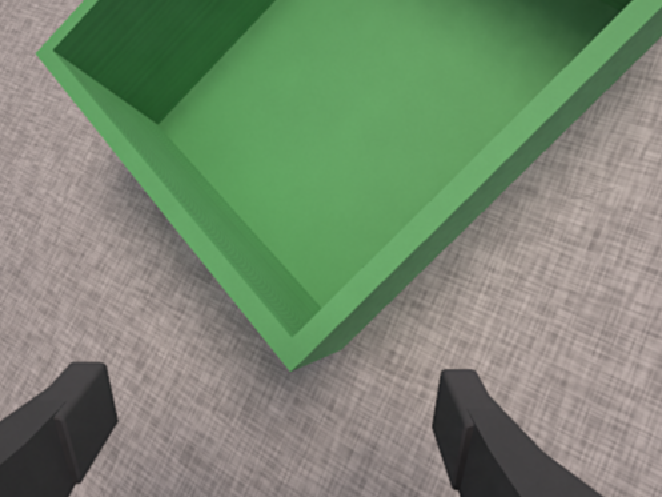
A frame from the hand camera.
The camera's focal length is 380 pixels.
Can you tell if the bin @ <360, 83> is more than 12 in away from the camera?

no

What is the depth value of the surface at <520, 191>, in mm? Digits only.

165

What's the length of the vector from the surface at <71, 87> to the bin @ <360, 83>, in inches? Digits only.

4.9

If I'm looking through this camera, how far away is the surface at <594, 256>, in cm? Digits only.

15.5

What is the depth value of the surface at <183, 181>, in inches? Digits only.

6.0

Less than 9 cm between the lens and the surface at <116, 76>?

no

